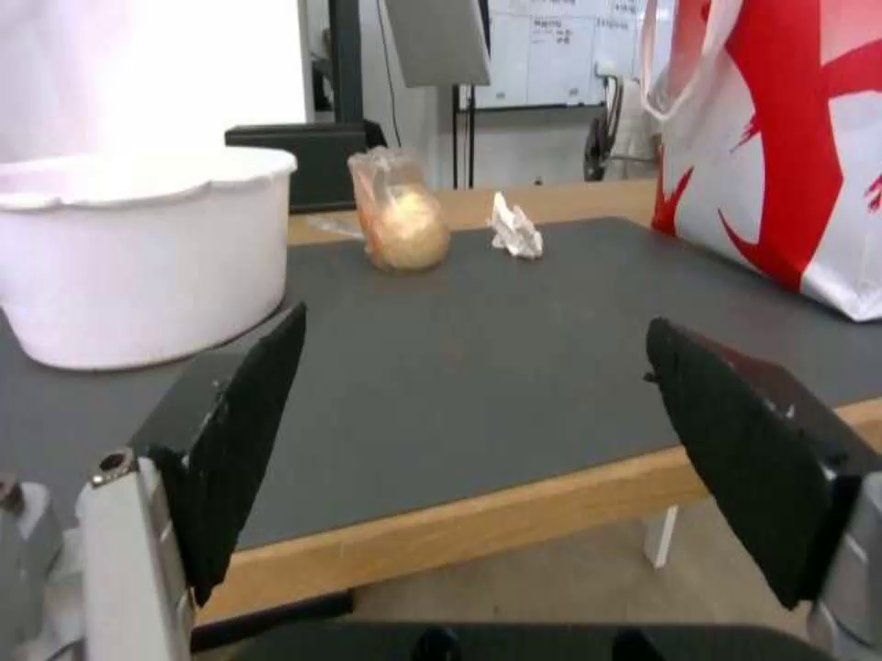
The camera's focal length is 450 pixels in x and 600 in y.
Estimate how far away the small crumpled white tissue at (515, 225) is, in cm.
49.6
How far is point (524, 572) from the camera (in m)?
1.196
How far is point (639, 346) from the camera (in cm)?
32.4
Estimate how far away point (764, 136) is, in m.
0.386
